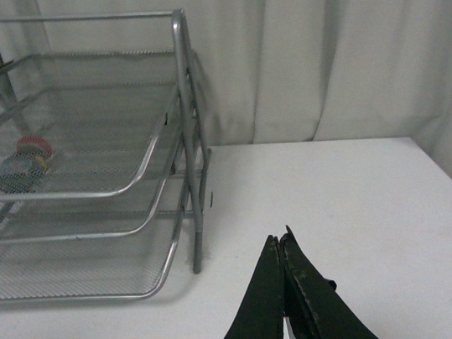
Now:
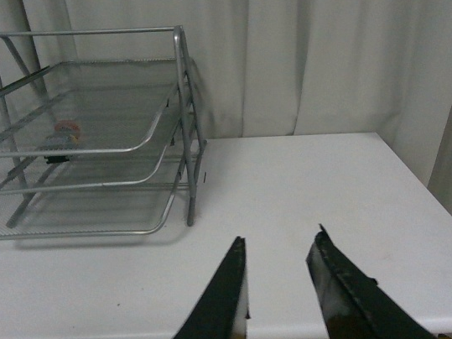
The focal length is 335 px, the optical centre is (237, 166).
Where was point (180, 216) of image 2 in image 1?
[184, 257]
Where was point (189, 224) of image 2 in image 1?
[195, 271]
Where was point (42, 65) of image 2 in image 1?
[5, 59]
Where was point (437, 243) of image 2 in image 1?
out of view
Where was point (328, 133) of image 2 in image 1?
[354, 139]
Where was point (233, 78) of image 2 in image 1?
[244, 75]
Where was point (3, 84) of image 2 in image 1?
out of view
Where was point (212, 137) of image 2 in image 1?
[218, 143]
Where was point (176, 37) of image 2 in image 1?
[175, 25]
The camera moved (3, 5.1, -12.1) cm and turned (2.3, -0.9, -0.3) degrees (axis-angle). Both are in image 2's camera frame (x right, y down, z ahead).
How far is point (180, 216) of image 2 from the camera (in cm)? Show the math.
Match in image 1: (184, 257)
Lens distortion: small
Without the rotation = (184, 257) rotated by (-2.3, 0.9, 0.3) degrees = (188, 271)
Shift in y = 271 − 216 = 55 px
Pixels from centre = 271 − 166 = 105 px
Depth = (focal length × move down − pixels from centre × move ahead) ÷ shift = (335 × 5.1 − 105 × (-12.1)) ÷ 55 = (1708.5 − (-1270.5)) ÷ 55 = 2979 ÷ 55 = 54.2 cm
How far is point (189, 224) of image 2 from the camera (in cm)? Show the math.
Match in image 1: (195, 271)
Lens distortion: small
Without the rotation = (195, 271) rotated by (-2.3, 0.9, 0.3) degrees = (199, 286)
Shift in y = 286 − 224 = 62 px
Pixels from centre = 286 − 166 = 120 px
Depth = (focal length × move down − pixels from centre × move ahead) ÷ shift = (335 × 5.1 − 120 × (-12.1)) ÷ 62 = (1708.5 − (-1452)) ÷ 62 = 3160.5 ÷ 62 = 51.0 cm
